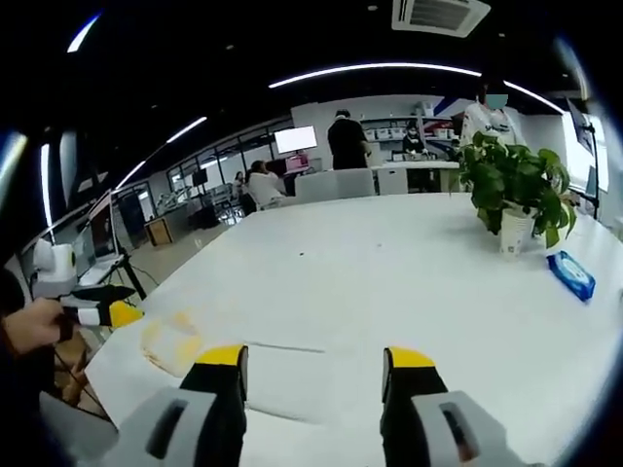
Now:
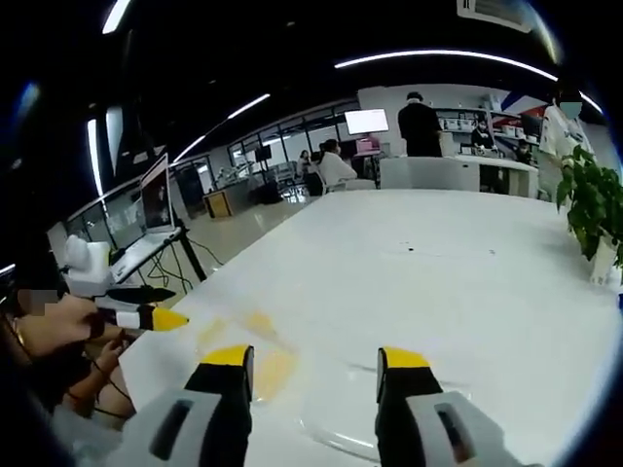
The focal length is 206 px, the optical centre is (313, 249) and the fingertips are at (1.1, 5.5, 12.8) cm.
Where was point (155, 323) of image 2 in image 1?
[112, 318]
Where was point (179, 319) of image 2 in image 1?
[134, 313]
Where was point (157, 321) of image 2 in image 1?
[114, 316]
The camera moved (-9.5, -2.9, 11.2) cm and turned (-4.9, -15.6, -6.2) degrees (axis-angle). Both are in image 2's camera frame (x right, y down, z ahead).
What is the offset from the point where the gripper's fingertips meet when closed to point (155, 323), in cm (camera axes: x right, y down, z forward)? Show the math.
Same point in image 1: (112, 318)
Lens distortion: large, but it has little effect on this depth
Without the rotation = (112, 318) rotated by (4.9, 15.6, 6.2) degrees = (199, 273)
Parallax in y = 273 − 323 = -50 px
Pixels from centre = 273 − 249 = 24 px
Depth = (focal length × move down − pixels from centre × move ahead) / parallax = (206 × (-2.9) − 24 × 11.2) / (-50) = (-597.4 − 268.8) / (-50) = -866.2 / (-50) = 17.3 cm
Right of the camera ≈ -18.2 cm
Down from the camera ≈ 8.5 cm
Offset = (right, down, depth) − fingertips = (-18.2, 8.5, 17.3) − (1.1, 5.5, 12.8) = (-19.3, 3.0, 4.5) cm
If I closed now, would that point be between the fingertips? no
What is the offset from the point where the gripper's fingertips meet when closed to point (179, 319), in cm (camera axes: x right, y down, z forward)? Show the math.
Same point in image 1: (134, 313)
Lens distortion: too large to triangulate
Estimated depth ≈ 20.4 cm
Right of the camera ≈ -16.6 cm
Down from the camera ≈ 8.7 cm
Offset = (right, down, depth) − fingertips = (-16.6, 8.7, 20.4) − (1.1, 5.5, 12.8) = (-17.7, 3.2, 7.6) cm
If I closed now, would that point be between the fingertips? no
